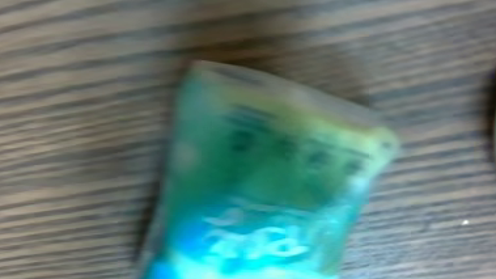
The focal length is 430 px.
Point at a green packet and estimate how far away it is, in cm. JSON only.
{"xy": [282, 151], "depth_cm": 9.7}
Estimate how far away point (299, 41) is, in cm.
10.9
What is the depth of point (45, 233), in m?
0.139
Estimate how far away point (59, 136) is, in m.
0.125
